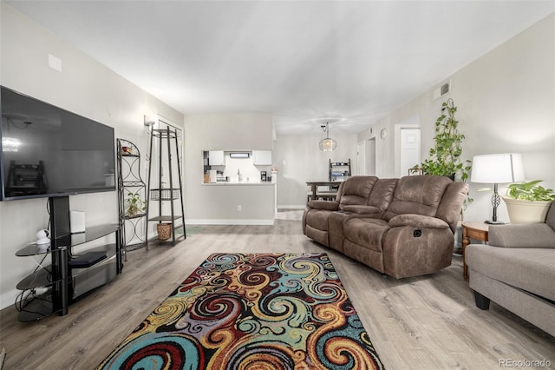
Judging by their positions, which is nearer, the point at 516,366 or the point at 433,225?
the point at 516,366

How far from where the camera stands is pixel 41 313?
5.55 ft

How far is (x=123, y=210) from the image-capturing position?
300cm

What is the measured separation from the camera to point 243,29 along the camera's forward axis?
2.24 m

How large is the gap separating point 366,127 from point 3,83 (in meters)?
6.87

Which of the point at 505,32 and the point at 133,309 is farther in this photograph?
the point at 505,32

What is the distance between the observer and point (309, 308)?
178 cm

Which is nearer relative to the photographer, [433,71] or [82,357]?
[82,357]

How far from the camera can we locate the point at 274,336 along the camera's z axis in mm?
1469

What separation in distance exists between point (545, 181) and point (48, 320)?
436 cm

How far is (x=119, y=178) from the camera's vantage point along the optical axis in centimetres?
301

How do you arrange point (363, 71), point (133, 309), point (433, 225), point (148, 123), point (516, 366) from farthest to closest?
point (148, 123) > point (363, 71) > point (433, 225) > point (133, 309) > point (516, 366)

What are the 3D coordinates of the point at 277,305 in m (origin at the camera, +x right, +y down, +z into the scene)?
(0.00, 0.96, 1.84)

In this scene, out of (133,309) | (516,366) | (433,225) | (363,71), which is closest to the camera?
(516,366)

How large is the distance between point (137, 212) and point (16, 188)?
1.77 m

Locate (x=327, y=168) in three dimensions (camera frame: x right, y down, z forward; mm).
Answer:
(1690, -544, 7793)

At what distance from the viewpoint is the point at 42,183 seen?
179 cm

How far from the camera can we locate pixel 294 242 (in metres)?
3.63

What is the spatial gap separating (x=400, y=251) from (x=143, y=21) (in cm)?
317

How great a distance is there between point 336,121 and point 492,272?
4.83 meters

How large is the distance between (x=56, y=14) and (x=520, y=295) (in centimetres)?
411

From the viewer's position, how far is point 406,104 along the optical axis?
15.1ft

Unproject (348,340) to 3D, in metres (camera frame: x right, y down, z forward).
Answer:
(0.44, 0.96, 1.42)
